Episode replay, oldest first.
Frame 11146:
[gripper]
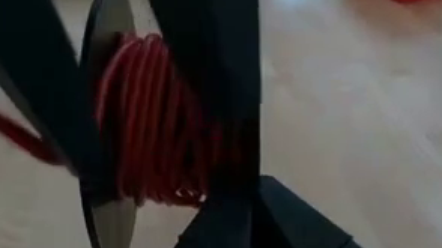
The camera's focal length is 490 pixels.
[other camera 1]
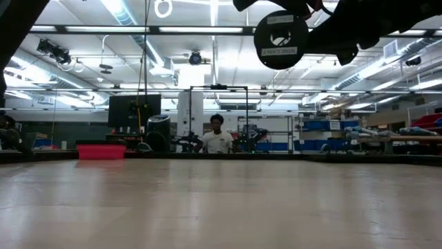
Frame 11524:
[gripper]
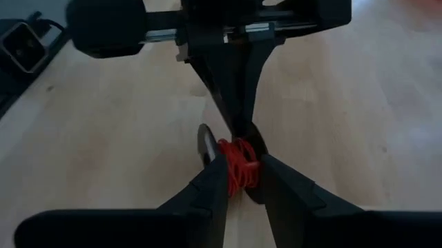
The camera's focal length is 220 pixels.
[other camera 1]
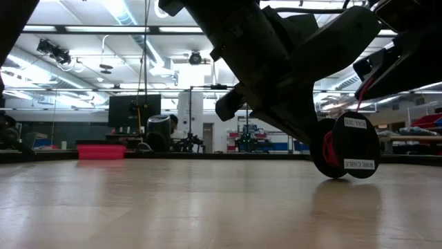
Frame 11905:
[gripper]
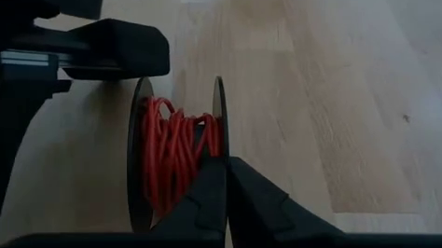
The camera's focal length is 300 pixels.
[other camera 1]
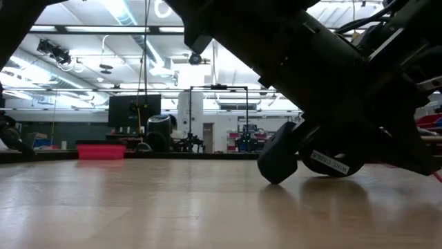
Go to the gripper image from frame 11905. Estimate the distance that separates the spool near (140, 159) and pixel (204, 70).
10.7 centimeters
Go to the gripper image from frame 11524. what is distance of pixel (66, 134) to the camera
21.7 centimeters
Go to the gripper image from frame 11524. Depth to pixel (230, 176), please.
14.4 centimeters
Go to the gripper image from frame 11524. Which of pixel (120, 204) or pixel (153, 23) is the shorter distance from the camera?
pixel (153, 23)
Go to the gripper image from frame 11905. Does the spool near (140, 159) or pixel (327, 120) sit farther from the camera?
pixel (327, 120)
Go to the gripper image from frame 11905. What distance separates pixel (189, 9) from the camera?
24.5 centimeters
